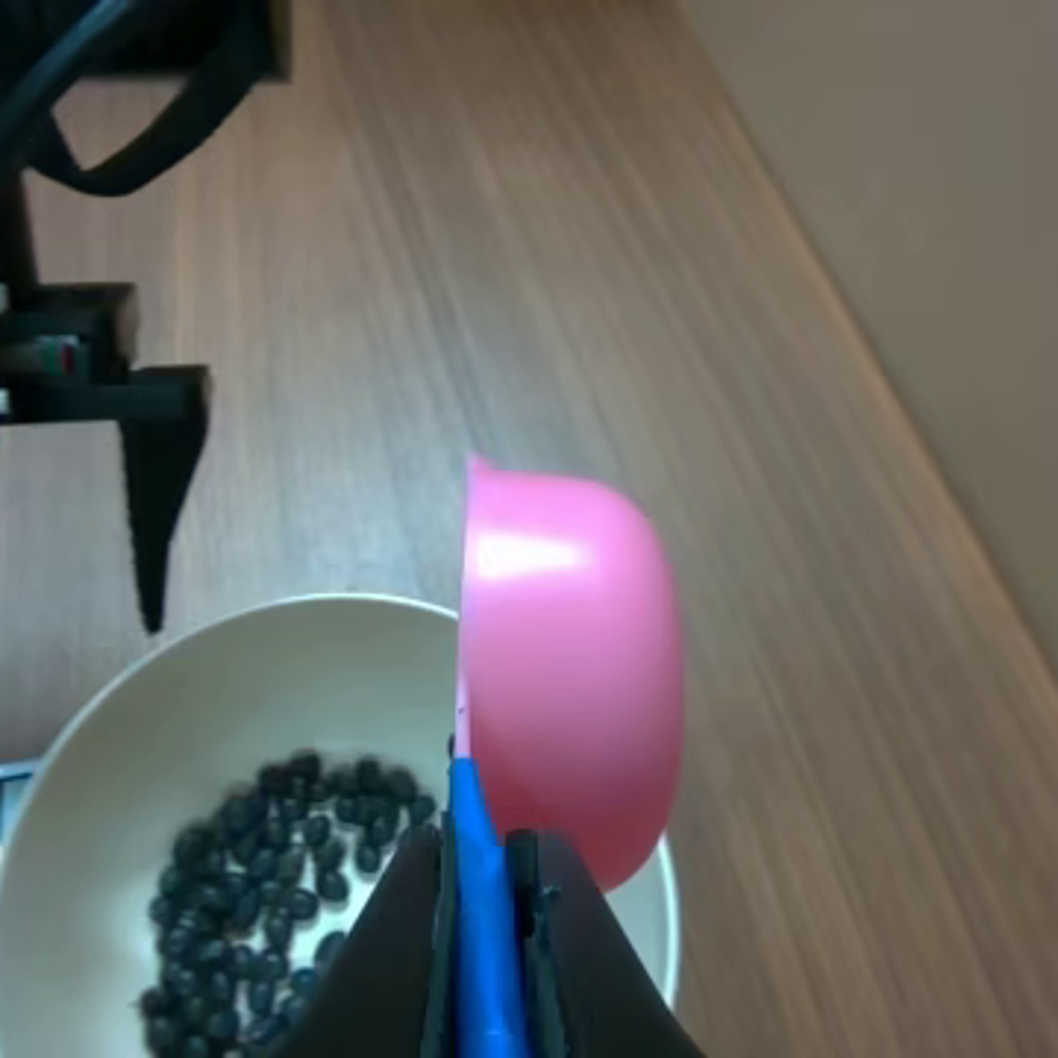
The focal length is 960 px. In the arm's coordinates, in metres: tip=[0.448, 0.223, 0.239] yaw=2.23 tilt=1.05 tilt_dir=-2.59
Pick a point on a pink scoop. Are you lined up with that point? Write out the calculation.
Pink scoop: pixel (571, 689)
Going straight down, the gripper lands at: (490, 877)
Gap right in the image ≈ 0.013 m
Gap up in the image ≈ 0.029 m
Image right, in the arm's axes = (cos(yaw), sin(yaw)) = (cos(2.23), sin(2.23)) = (-0.612, 0.790)
Image up, in the arm's axes = (-sin(yaw), cos(yaw)) = (-0.790, -0.612)
Move = gap right × image right + gap up × image up = 0.013 × (-0.612, 0.790) + 0.029 × (-0.790, -0.612) = (-0.031, -0.007) m
Goal = tip + move = (0.448, 0.223) + (-0.031, -0.007) = (0.417, 0.216) m
Distance to move = √((-0.031)² + (-0.007)²) = 0.032 m
Lined up (within 0.02 m)? 0.032 ≥ 0.02, so no
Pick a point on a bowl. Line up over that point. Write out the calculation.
Bowl: pixel (315, 674)
Going straight down, the gripper lands at: (490, 877)
Gap right in the image ≈ -0.024 m
Gap up in the image ≈ 0.107 m
Image right, in the arm's axes = (cos(yaw), sin(yaw)) = (cos(2.23), sin(2.23)) = (-0.612, 0.790)
Image up, in the arm's axes = (-sin(yaw), cos(yaw)) = (-0.790, -0.612)
Move = gap right × image right + gap up × image up = -0.024 × (-0.612, 0.790) + 0.107 × (-0.790, -0.612) = (-0.070, -0.084) m
Goal = tip + move = (0.448, 0.223) + (-0.070, -0.084) = (0.378, 0.139) m
Distance to move = √((-0.070)² + (-0.084)²) = 0.109 m
Lined up before moving (within 0.02 m)? 0.109 ≥ 0.02, so no
